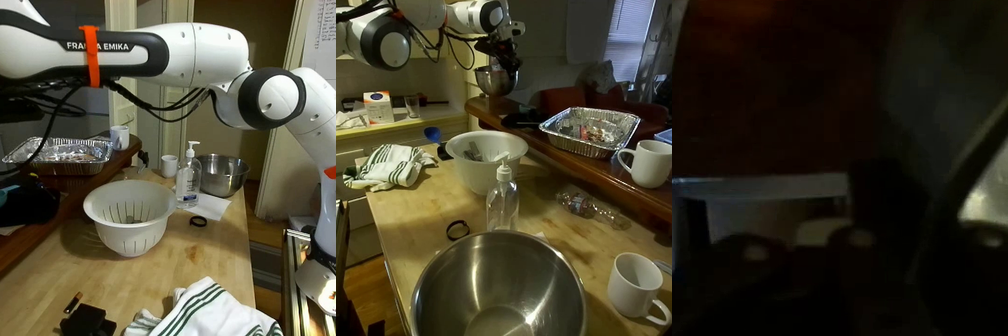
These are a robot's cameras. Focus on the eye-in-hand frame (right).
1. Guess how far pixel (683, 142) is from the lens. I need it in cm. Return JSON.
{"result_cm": 35}
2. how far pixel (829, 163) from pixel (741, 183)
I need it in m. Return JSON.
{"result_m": 0.05}
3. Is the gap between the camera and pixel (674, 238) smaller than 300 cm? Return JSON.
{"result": true}
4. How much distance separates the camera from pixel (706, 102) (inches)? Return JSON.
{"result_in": 13}
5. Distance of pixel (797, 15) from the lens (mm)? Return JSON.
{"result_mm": 314}
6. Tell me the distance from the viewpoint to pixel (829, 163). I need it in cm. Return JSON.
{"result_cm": 39}
